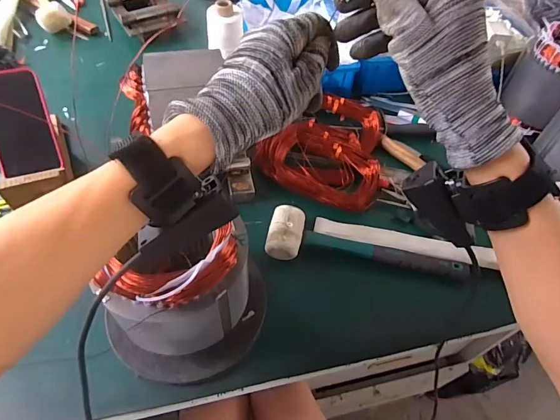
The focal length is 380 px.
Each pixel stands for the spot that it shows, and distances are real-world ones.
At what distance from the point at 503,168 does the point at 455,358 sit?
732 mm

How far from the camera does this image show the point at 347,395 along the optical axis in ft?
2.579

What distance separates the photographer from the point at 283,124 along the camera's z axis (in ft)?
0.814

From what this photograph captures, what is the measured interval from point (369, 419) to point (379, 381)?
402 mm

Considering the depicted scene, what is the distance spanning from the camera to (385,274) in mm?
543

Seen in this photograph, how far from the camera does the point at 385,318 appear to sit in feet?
1.743

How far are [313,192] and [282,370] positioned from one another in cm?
26.5

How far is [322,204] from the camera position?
621 mm

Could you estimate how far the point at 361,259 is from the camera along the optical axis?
548 mm

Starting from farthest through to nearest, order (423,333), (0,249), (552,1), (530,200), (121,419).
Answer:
(552,1) > (423,333) > (121,419) > (530,200) > (0,249)

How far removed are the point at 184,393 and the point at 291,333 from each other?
0.150 m

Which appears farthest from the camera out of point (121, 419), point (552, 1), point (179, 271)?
point (552, 1)

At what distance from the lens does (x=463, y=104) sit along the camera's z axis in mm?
234

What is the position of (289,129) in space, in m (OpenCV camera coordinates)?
(0.016, -0.131, 0.628)

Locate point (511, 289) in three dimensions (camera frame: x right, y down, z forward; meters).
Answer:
(0.175, 0.060, 0.285)

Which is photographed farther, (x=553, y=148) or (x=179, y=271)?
(x=553, y=148)

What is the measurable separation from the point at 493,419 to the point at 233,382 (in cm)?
102.4

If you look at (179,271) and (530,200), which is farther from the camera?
(179,271)

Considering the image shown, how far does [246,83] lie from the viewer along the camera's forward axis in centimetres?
23.3

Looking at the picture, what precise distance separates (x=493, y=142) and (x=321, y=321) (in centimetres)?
36.4

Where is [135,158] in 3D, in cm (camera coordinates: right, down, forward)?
(-7.8, -2.8, 21.0)

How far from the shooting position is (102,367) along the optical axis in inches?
17.78

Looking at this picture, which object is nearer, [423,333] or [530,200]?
[530,200]
